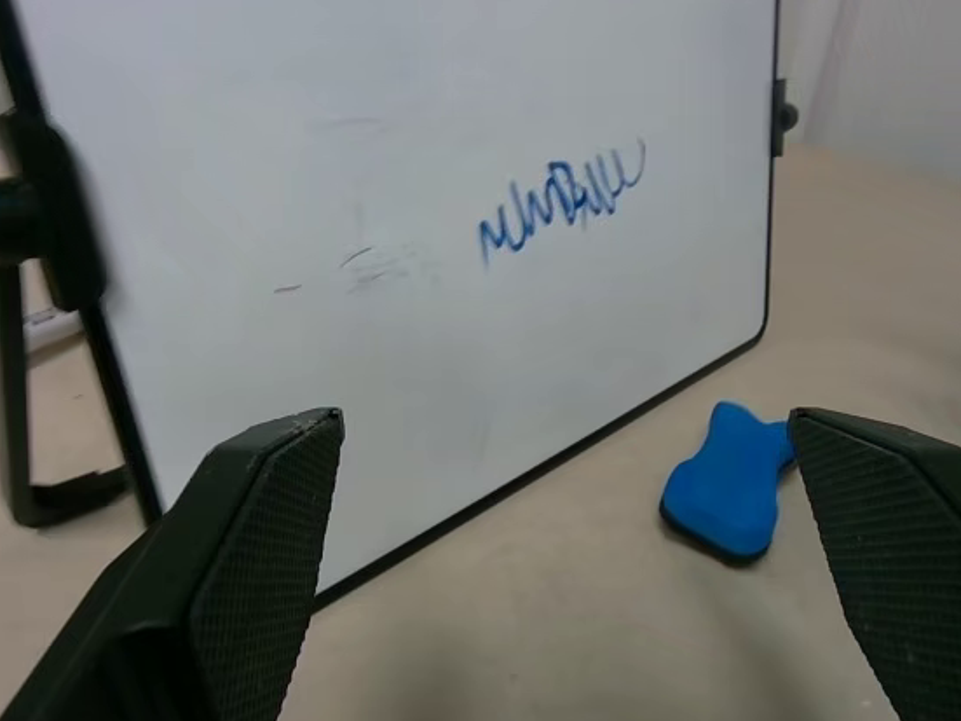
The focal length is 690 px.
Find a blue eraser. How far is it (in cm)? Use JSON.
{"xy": [719, 493], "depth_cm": 20.6}
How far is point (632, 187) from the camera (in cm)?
22.8
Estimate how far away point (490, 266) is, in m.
0.192
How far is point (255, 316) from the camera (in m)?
0.146
